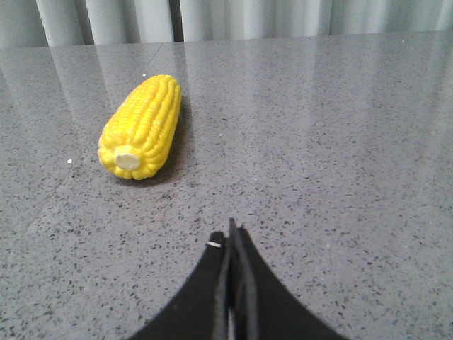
Along where the gripper points, the separation between its tips and the corn is 13.2 cm.
Taken left-right from the claw, the corn is located 6.6 cm left.
